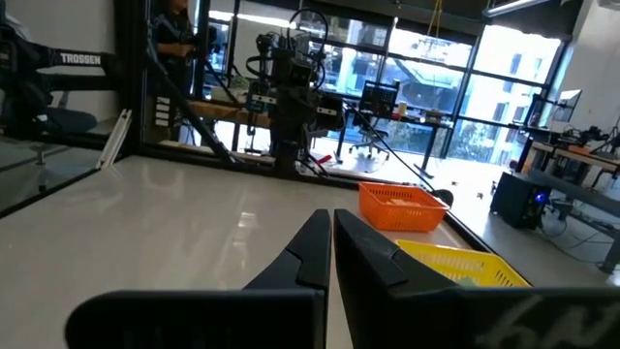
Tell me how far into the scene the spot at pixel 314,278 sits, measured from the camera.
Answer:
62 millimeters.
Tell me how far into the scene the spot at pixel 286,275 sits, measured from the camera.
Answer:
63 millimeters.
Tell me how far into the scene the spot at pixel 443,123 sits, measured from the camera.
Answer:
4013 millimeters.
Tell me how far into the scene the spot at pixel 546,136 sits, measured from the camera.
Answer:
3511 millimeters.
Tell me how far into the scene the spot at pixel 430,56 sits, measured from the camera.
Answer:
3991 millimeters.
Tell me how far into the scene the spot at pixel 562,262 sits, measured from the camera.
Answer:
2455 millimeters.
